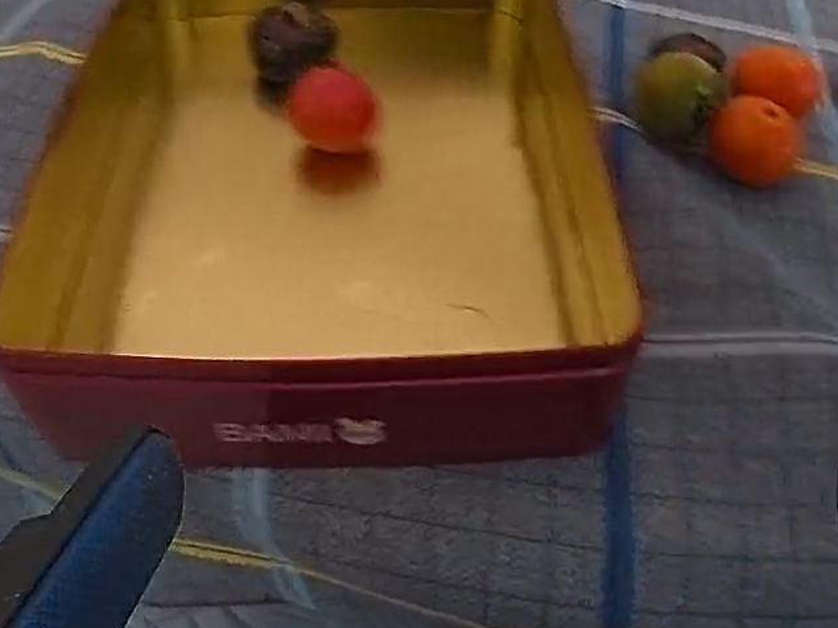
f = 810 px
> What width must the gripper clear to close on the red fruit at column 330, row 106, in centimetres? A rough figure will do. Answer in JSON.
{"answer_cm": 3}
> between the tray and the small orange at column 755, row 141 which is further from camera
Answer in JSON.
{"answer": "small orange"}
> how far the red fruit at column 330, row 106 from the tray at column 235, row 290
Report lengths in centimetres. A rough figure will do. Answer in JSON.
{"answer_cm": 8}
